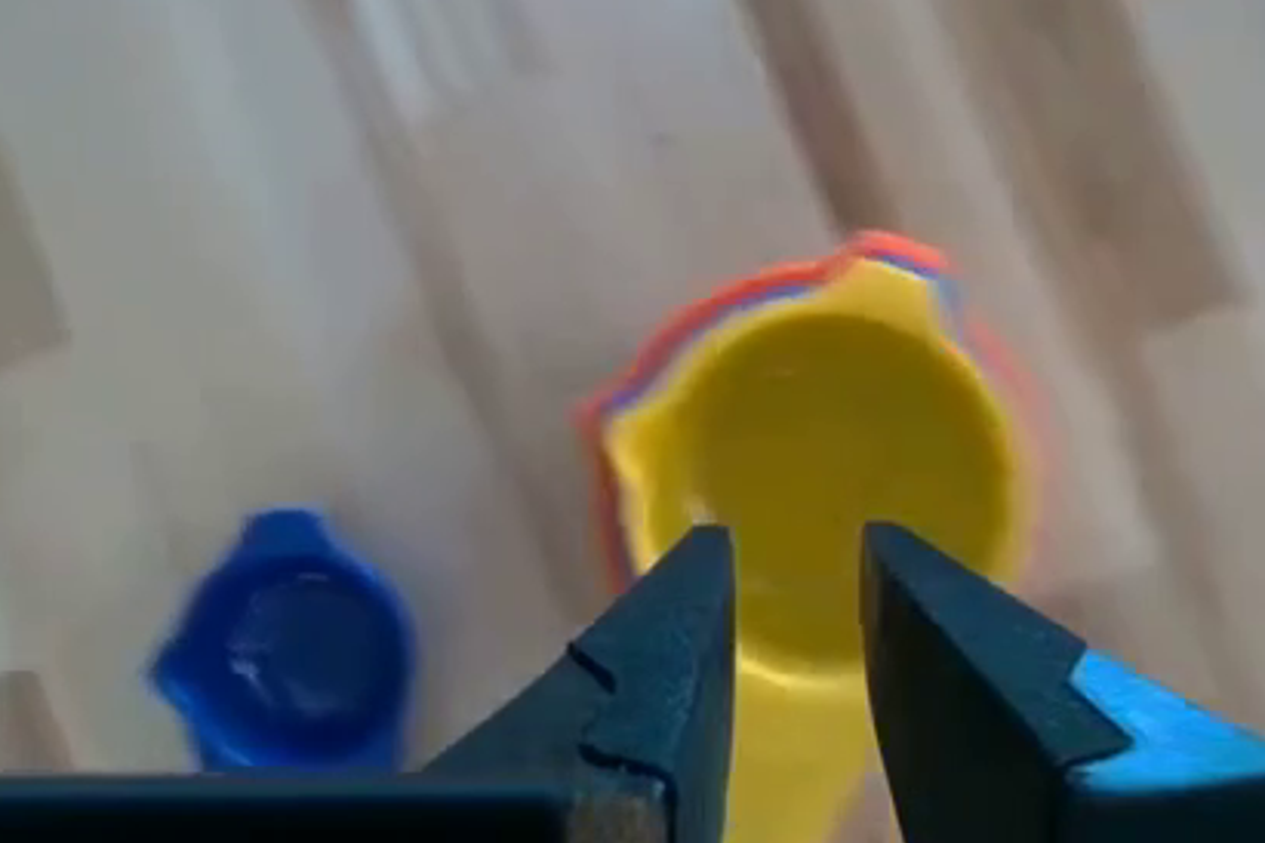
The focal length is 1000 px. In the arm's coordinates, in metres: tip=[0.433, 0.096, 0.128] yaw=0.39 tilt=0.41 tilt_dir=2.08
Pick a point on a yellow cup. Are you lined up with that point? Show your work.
Yellow cup: pixel (823, 466)
Going straight down, the gripper lands at: (787, 510)
Error right in the picture: about 0.007 m
Error up in the picture: about 0.008 m
Picture right, in the arm's axes = (cos(yaw), sin(yaw)) = (cos(0.39), sin(0.39)) = (0.925, 0.380)
Picture up, in the arm's axes = (-sin(yaw), cos(yaw)) = (-0.380, 0.925)
Move = error right * picture right + error up * picture up = 0.007 * (0.925, 0.380) + 0.008 * (-0.380, 0.925) = (0.003, 0.010) m
New position = tip + move = (0.433, 0.096) + (0.003, 0.010) = (0.436, 0.106) m
Length of the move = sqrt(0.003^2 + 0.010^2) = 0.010 m
Lined up (within 0.02 m)? 0.010 < 0.02, so yes
